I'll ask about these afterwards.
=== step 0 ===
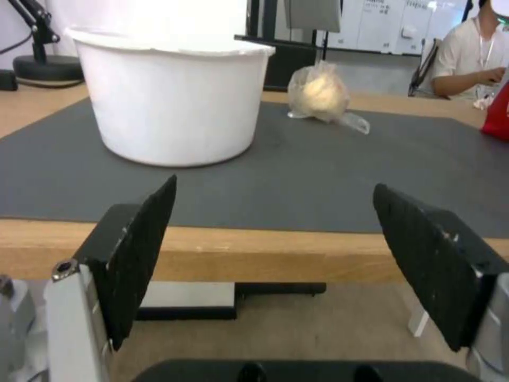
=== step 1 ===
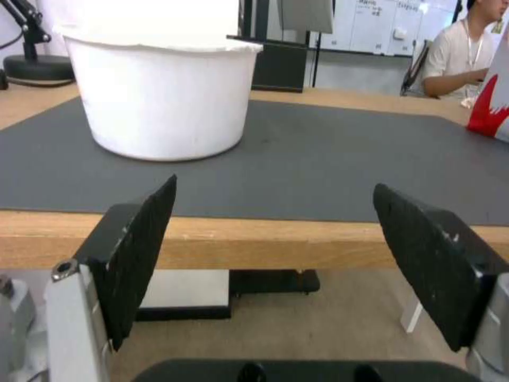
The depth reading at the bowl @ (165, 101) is 25 cm.
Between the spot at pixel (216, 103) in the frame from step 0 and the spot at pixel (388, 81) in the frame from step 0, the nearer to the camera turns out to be the spot at pixel (216, 103) in the frame from step 0.
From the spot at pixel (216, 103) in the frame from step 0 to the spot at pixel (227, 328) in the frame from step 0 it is 94 cm.
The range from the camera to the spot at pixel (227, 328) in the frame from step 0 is 106 cm.
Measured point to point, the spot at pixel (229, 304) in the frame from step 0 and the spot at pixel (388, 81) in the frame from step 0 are 301 cm apart.
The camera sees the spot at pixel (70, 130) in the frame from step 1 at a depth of 34 cm.
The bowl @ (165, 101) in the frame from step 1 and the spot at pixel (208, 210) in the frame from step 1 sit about 9 cm from each other.
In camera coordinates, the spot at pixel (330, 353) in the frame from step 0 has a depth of 103 cm.
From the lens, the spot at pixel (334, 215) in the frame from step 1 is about 24 cm away.
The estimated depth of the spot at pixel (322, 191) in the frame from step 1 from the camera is 28 cm.
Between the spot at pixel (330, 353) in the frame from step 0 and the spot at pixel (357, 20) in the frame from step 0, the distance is 259 cm.
